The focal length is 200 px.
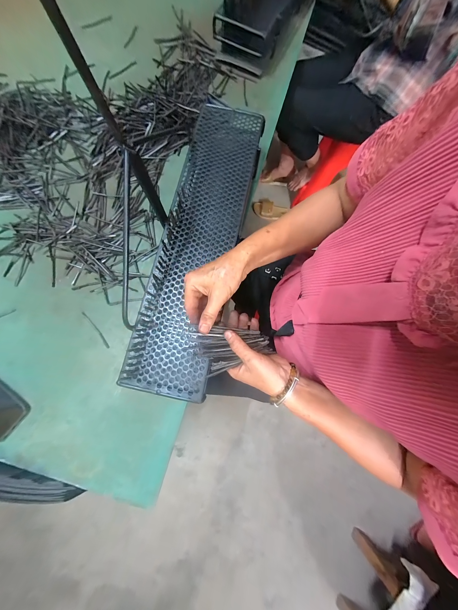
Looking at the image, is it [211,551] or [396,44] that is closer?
[396,44]

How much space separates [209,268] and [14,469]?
0.511 m

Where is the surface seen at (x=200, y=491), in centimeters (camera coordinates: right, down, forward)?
(-12.7, 84.0, 88.7)

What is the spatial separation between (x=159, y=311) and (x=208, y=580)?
123.0cm

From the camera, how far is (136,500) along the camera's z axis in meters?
0.351

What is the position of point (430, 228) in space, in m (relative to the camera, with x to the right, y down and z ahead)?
(0.171, -0.065, 0.168)

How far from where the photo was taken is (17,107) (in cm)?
49.5

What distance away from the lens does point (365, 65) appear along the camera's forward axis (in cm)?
63.4

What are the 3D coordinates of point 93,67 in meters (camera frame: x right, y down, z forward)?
(-0.395, -0.696, 0.577)

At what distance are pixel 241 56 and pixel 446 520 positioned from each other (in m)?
0.984

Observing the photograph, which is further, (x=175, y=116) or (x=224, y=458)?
(x=224, y=458)

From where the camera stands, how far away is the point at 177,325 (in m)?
0.342

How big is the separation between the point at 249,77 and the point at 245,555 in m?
1.821

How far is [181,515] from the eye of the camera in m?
0.928

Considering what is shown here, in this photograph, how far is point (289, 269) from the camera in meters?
0.469

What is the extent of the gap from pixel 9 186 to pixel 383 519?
1.847m

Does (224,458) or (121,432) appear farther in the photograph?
(224,458)

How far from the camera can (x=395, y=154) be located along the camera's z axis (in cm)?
19.7

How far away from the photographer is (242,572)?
87.3 centimetres

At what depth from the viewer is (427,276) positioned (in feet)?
0.523

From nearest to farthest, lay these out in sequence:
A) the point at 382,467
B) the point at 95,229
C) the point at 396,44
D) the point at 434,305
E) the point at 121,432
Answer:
the point at 434,305, the point at 382,467, the point at 121,432, the point at 95,229, the point at 396,44

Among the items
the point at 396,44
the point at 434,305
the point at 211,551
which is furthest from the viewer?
the point at 211,551

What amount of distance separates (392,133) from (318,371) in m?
0.292
